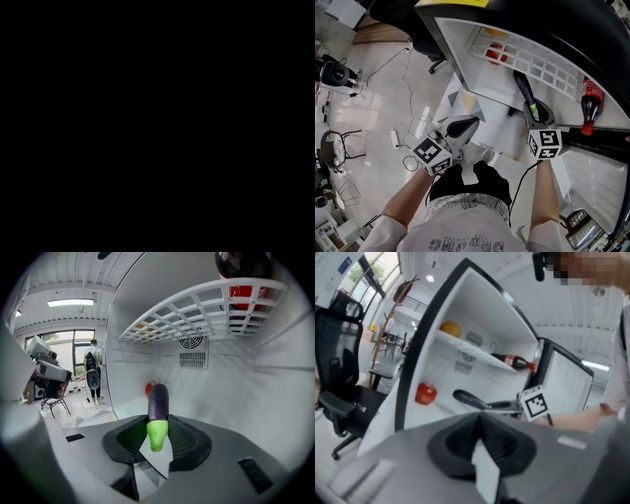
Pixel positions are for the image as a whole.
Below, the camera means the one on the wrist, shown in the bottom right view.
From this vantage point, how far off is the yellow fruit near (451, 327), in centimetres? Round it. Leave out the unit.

23

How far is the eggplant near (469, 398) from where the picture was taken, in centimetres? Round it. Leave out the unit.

30

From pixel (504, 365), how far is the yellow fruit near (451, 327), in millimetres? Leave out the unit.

218

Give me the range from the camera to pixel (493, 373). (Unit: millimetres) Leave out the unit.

482

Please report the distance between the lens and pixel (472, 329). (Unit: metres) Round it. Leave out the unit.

0.37

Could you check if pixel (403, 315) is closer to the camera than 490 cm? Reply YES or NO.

YES

